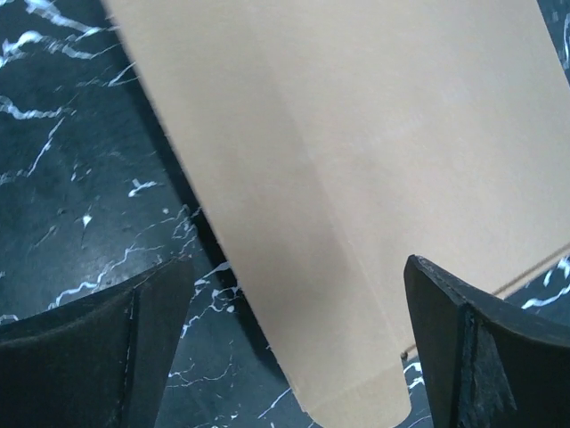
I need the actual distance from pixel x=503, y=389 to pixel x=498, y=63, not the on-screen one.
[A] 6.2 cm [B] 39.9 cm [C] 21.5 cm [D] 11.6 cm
C
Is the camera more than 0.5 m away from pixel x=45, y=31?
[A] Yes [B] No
B
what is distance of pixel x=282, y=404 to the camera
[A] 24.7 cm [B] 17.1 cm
A
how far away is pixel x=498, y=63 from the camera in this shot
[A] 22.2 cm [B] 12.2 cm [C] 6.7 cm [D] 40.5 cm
A
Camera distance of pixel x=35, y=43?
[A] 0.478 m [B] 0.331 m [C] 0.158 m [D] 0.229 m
D
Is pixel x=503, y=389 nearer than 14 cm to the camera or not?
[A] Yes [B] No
A
